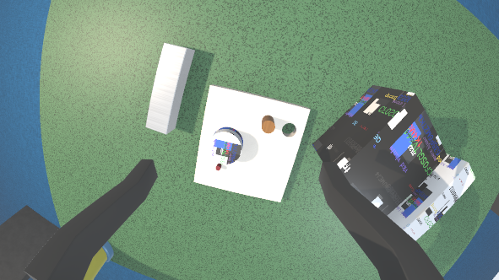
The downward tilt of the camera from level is 72 deg.
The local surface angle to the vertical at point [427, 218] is 79 deg.
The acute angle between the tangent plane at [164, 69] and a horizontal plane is 0 deg.
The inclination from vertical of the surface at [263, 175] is 90 deg.
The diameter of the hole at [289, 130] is 1.8 cm.
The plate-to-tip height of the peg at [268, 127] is 3.0 cm.
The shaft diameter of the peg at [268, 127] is 1.5 cm.
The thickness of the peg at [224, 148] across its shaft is 4.0 cm.
